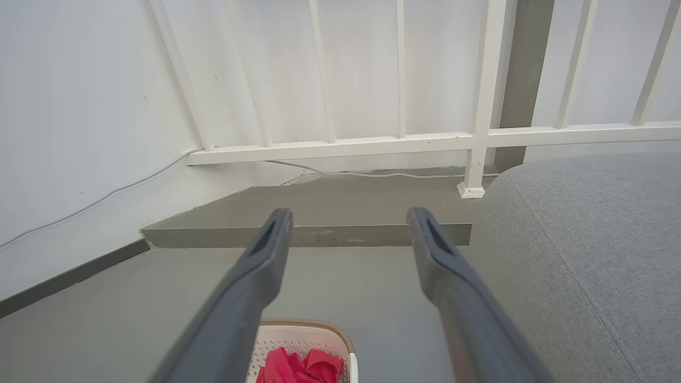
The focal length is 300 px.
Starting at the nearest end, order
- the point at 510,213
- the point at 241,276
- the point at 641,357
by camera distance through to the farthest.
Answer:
1. the point at 241,276
2. the point at 641,357
3. the point at 510,213

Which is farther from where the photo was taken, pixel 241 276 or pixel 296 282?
pixel 296 282

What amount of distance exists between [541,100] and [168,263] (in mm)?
1249

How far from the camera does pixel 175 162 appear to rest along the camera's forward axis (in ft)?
2.982

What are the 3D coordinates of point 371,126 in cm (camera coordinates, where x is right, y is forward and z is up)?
(11.5, 106.8, 23.4)

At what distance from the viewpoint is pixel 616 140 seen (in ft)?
2.377

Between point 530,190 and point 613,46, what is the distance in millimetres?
650

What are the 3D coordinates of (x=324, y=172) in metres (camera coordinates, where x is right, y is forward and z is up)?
(-0.057, 1.124, 0.072)

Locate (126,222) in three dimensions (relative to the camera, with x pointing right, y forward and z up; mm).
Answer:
(-658, 887, -96)

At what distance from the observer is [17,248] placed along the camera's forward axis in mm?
745

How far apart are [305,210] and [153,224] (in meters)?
0.497

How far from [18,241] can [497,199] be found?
115.1cm

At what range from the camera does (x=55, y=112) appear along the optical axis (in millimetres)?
704

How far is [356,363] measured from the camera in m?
0.405

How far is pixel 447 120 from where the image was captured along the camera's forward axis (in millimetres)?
1024

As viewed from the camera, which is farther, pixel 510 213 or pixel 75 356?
pixel 75 356

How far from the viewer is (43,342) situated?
67.5 cm

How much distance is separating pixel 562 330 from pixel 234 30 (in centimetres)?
84.1

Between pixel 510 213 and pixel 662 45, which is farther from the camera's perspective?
pixel 662 45

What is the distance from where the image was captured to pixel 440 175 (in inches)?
38.82

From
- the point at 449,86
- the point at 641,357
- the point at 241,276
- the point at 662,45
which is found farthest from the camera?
the point at 449,86

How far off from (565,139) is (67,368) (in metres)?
1.303

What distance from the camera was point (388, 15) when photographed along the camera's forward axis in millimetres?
882
